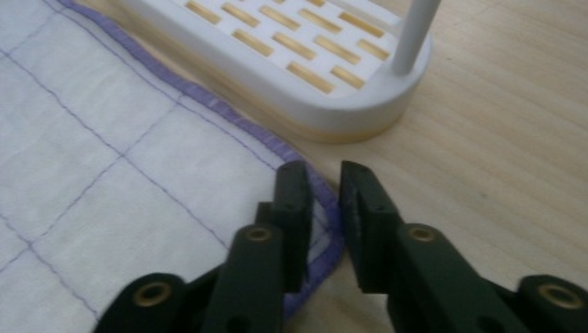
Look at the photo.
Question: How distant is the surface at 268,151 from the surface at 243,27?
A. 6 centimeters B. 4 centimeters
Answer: A

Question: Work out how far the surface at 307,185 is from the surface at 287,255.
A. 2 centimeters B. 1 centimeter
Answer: A

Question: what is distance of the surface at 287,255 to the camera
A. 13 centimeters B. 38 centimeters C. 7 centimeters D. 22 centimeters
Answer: C

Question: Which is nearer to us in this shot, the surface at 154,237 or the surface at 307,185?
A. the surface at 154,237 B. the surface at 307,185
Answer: B

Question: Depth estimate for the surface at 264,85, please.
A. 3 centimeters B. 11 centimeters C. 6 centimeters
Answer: B

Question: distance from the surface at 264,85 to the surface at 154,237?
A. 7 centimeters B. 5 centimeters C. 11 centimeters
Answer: A

